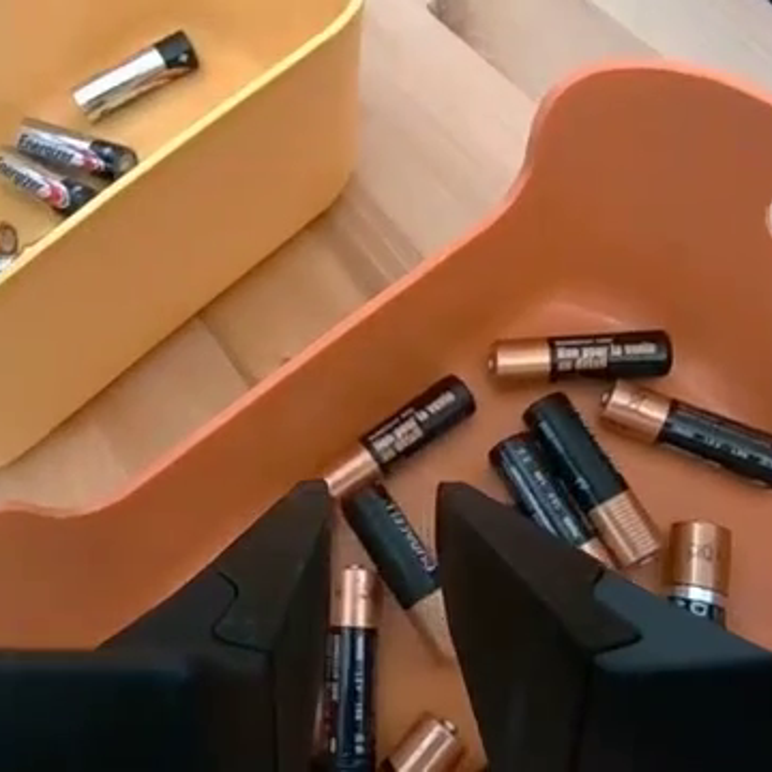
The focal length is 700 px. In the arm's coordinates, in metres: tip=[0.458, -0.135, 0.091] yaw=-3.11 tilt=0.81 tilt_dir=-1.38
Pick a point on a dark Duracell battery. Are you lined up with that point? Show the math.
Dark Duracell battery: at (646, 414)
Going straight down, the gripper lands at: (419, 593)
Error right in the picture ≈ 0.063 m
Error up in the picture ≈ 0.043 m
Picture right, in the arm's axes = (cos(yaw), sin(yaw)) = (cos(-3.11), sin(-3.11)) = (-1.000, -0.032)
Picture up, in the arm's axes = (-sin(yaw), cos(yaw)) = (0.032, -1.000)
Move = error right × picture right + error up × picture up = 0.063 × (-1.000, -0.032) + 0.043 × (0.032, -1.000) = (-0.062, -0.045) m
Target = tip + move = (0.458, -0.135) + (-0.062, -0.045) = (0.396, -0.180) m
Distance to move = √((-0.062)² + (-0.045)²) = 0.077 m
Lined up (within 0.02 m)? 0.077 ≥ 0.02, so no
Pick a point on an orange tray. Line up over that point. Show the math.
Orange tray: at (627, 243)
Going straight down, the gripper lands at: (419, 593)
Error right in the picture ≈ 0.061 m
Error up in the picture ≈ 0.084 m
Picture right, in the arm's axes = (cos(yaw), sin(yaw)) = (cos(-3.11), sin(-3.11)) = (-1.000, -0.032)
Picture up, in the arm's axes = (-sin(yaw), cos(yaw)) = (0.032, -1.000)
Move = error right × picture right + error up × picture up = 0.061 × (-1.000, -0.032) + 0.084 × (0.032, -1.000) = (-0.058, -0.086) m
Target = tip + move = (0.458, -0.135) + (-0.058, -0.086) = (0.400, -0.221) m
Distance to move = √((-0.058)² + (-0.086)²) = 0.104 m
Already lined up (within 0.02 m)? 0.104 ≥ 0.02, so no
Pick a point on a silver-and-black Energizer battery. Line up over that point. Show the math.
Silver-and-black Energizer battery: at (46, 183)
Going straight down, the gripper lands at: (419, 593)
Error right in the picture ≈ -0.121 m
Error up in the picture ≈ 0.141 m
Picture right, in the arm's axes = (cos(yaw), sin(yaw)) = (cos(-3.11), sin(-3.11)) = (-1.000, -0.032)
Picture up, in the arm's axes = (-sin(yaw), cos(yaw)) = (0.032, -1.000)
Move = error right × picture right + error up × picture up = -0.121 × (-1.000, -0.032) + 0.141 × (0.032, -1.000) = (0.126, -0.137) m
Target = tip + move = (0.458, -0.135) + (0.126, -0.137) = (0.584, -0.272) m
Distance to move = √(0.126² + (-0.137)²) = 0.186 m
Already lined up (within 0.02 m)? 0.186 ≥ 0.02, so no
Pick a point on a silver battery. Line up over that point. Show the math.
Silver battery: at (168, 61)
Going straight down, the gripper lands at: (419, 593)
Error right in the picture ≈ -0.080 m
Error up in the picture ≈ 0.193 m
Picture right, in the arm's axes = (cos(yaw), sin(yaw)) = (cos(-3.11), sin(-3.11)) = (-1.000, -0.032)
Picture up, in the arm's axes = (-sin(yaw), cos(yaw)) = (0.032, -1.000)
Move = error right × picture right + error up × picture up = -0.080 × (-1.000, -0.032) + 0.193 × (0.032, -1.000) = (0.086, -0.190) m
Target = tip + move = (0.458, -0.135) + (0.086, -0.190) = (0.544, -0.325) m
Distance to move = √(0.086² + (-0.190)²) = 0.209 m
Already lined up (within 0.02 m)? 0.209 ≥ 0.02, so no
